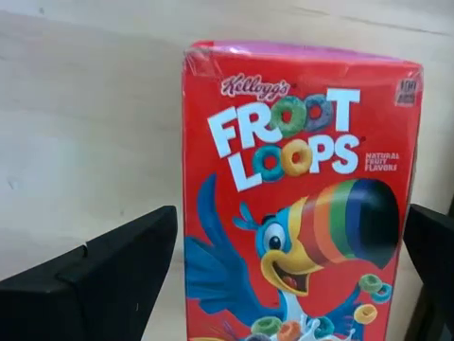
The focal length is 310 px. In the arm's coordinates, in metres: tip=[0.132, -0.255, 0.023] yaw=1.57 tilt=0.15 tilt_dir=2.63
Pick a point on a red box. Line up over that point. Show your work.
Red box: pixel (302, 112)
Going straight down, the gripper lands at: (297, 220)
Offset right in the image ≈ -0.001 m
Offset up in the image ≈ 0.038 m
Image right, in the arm's axes = (cos(yaw), sin(yaw)) = (cos(1.57), sin(1.57)) = (0.001, 1.000)
Image up, in the arm's axes = (-sin(yaw), cos(yaw)) = (-1.000, 0.001)
Move = offset right · image right + offset up · image up = -0.001 · (0.001, 1.000) + 0.038 · (-1.000, 0.001) = (-0.038, -0.001) m
New position = tip + move = (0.132, -0.255) + (-0.038, -0.001) = (0.094, -0.256) m
Length of the move = √((-0.038)² + (-0.001)²) = 0.038 m
Lined up before the move (within 0.02 m)? 0.038 ≥ 0.02, so no
